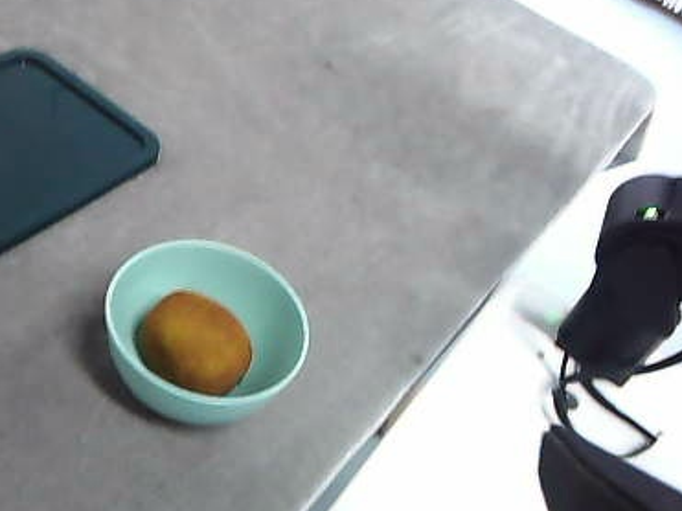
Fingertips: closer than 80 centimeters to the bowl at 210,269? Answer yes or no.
Yes.
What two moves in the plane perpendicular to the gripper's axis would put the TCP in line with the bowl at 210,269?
1.6 centimeters left; 12.4 centimeters down.
